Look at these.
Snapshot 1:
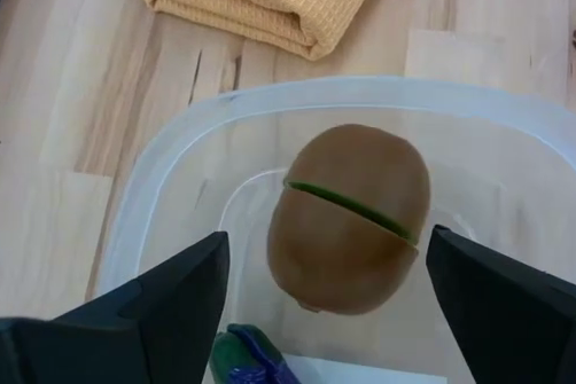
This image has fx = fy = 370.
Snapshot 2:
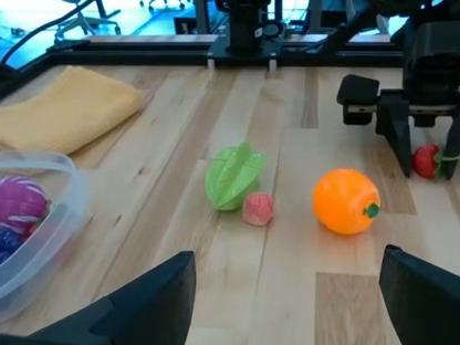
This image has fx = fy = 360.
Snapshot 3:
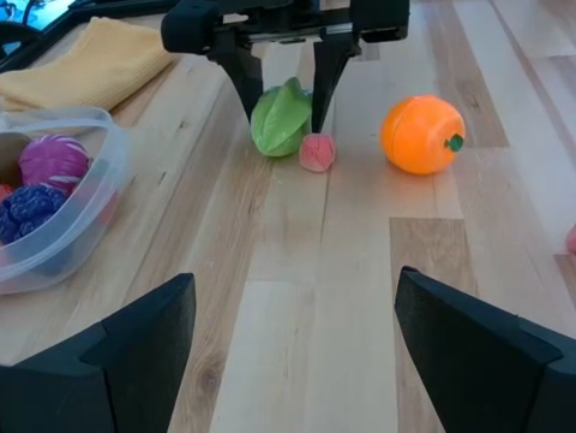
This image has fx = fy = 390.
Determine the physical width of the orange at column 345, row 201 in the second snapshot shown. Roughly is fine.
About 6cm
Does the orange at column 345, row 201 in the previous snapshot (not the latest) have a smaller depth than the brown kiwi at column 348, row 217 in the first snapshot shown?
No
